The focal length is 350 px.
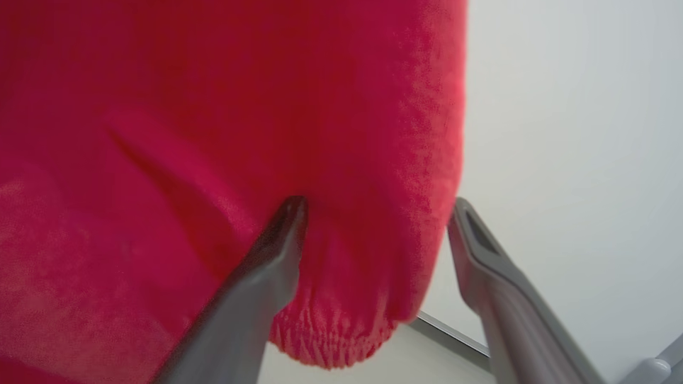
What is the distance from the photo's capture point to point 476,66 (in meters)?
0.48

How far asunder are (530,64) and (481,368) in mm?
607

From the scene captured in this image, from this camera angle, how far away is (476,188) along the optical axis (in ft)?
1.81

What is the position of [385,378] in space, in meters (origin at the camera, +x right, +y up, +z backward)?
(0.083, -0.352, -0.660)

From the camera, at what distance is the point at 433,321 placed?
699 millimetres

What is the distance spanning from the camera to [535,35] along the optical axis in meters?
0.43

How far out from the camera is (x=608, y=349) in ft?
1.80

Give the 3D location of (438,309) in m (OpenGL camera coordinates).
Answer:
(0.192, -0.232, -0.684)

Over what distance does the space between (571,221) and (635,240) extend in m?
0.09

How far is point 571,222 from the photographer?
50.1 cm

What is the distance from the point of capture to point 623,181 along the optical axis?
447 mm

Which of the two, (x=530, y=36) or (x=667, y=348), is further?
(x=667, y=348)

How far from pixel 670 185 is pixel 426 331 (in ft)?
1.73

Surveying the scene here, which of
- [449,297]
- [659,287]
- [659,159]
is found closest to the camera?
[659,159]

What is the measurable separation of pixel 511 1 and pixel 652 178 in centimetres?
30.3

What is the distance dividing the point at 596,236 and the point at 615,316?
5.70 inches

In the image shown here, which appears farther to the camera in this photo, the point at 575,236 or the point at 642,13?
the point at 575,236

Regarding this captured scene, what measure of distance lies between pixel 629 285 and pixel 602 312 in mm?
65

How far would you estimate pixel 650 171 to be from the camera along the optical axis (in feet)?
1.40

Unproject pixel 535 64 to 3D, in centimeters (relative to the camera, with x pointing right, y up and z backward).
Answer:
(26.3, 17.2, -44.3)

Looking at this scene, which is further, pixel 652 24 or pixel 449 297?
pixel 449 297

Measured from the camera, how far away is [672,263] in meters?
0.45

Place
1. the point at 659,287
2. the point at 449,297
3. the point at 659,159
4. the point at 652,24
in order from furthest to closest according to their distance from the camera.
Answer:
the point at 449,297 > the point at 659,287 > the point at 659,159 > the point at 652,24
